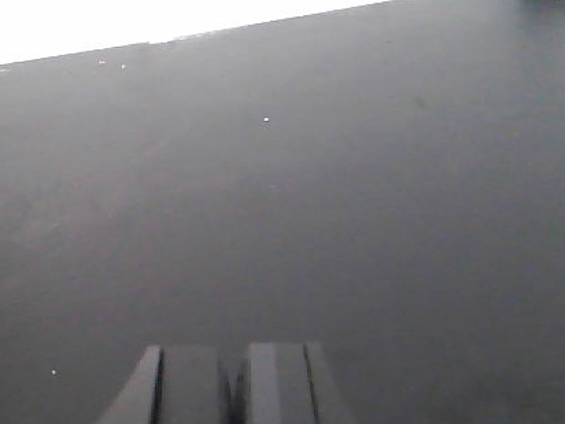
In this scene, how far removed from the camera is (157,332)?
0.358 m

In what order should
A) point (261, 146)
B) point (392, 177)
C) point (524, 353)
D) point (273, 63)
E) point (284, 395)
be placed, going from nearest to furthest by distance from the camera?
point (284, 395) → point (524, 353) → point (392, 177) → point (261, 146) → point (273, 63)

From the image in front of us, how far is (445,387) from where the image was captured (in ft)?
0.990

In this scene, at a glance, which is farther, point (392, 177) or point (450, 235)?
point (392, 177)

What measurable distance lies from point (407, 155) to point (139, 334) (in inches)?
9.13

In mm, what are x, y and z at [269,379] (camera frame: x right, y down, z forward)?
(-2, 25, 100)

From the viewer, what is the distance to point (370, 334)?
33.6 centimetres

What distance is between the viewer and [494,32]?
665 mm

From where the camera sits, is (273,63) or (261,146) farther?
(273,63)

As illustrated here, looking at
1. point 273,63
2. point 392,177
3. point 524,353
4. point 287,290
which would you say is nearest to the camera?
point 524,353

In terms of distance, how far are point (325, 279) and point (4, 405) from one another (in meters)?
0.179

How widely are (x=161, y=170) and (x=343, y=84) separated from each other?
0.628 feet

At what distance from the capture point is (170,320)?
0.365m

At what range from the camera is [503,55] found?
0.615 meters

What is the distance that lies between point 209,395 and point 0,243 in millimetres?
405

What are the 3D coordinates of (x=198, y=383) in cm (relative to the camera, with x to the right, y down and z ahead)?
(-1.3, 2.6, 10.1)

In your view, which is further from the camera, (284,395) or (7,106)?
(7,106)

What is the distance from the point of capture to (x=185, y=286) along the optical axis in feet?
1.281

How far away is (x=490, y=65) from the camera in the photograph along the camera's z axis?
600 millimetres

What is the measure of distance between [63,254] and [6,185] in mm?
138

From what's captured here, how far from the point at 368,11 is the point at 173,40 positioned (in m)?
0.224

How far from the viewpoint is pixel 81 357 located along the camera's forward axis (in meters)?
0.349

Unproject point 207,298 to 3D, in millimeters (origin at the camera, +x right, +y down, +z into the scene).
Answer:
(-42, 49, 377)
